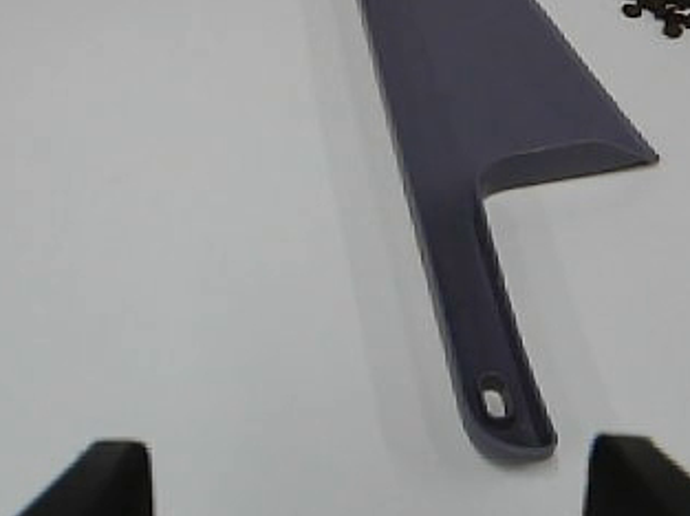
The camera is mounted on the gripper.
Operator: Can you see whether the point at (688, 453) or the point at (503, 212) is farther from the camera? Reply in plain English.
Robot: The point at (503, 212) is the farther one.
Operator: distance camera the point at (336, 294)
Use cm. Reply in plain English.
Robot: 46.5 cm from the camera.
Operator: Range to the point at (580, 417)? Use cm. Reply in plain English.
Robot: Somewhere near 41.7 cm.
